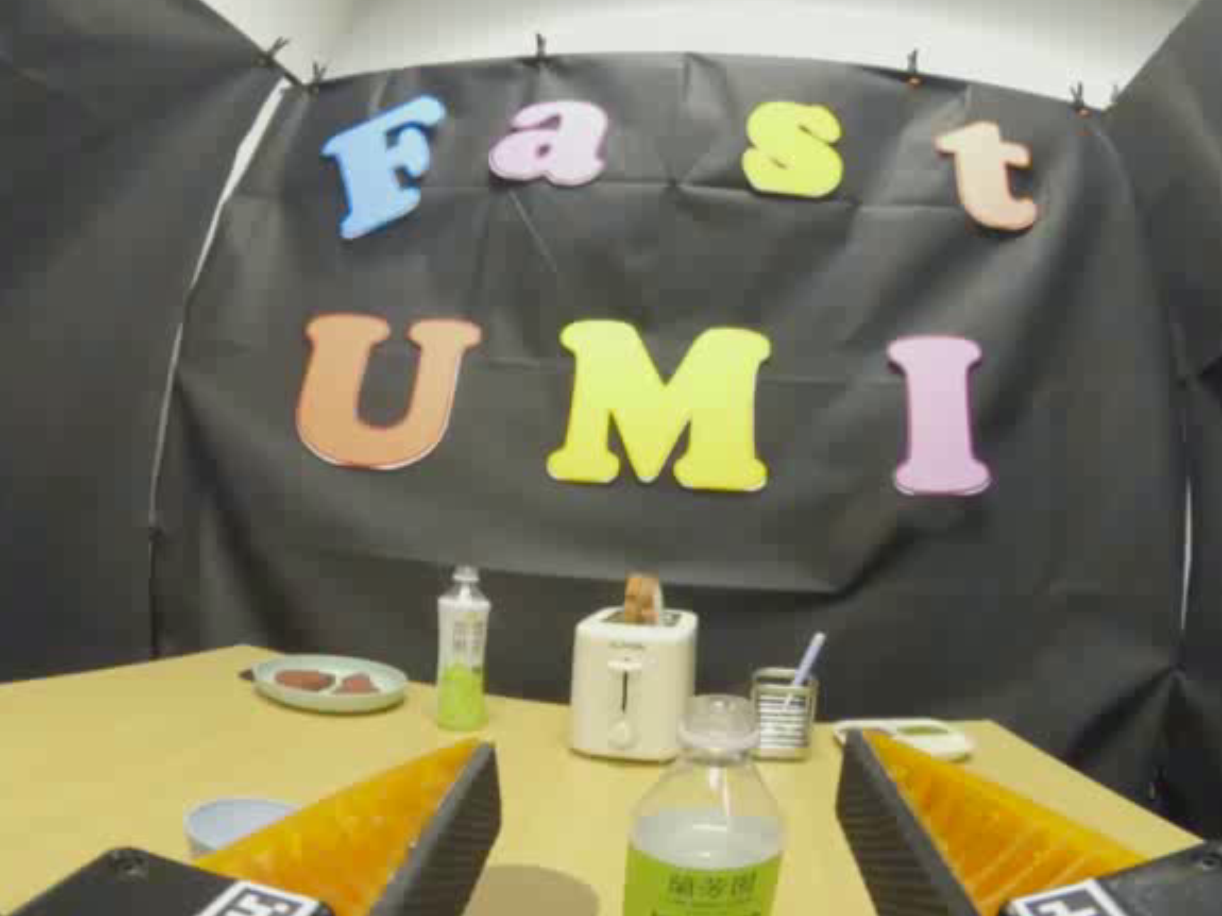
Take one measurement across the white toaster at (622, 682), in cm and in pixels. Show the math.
True size ≈ 12.2 cm
Opposite edges: (571, 679), (692, 687)
Size in pixels = √((692 - 571)² + (687 - 679)²) = 121 px
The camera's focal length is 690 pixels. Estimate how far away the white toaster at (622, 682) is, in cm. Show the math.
Distance = focal length × true size / size in pixels = 690 × 12.2 / 121 = 69.6 cm
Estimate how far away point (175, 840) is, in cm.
28.8
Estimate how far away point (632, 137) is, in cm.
111.1
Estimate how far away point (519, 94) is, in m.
1.155
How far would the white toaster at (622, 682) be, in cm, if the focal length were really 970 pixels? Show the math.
Distance = focal length × true size / size in pixels = 970 × 12.2 / 121 = 97.8 cm
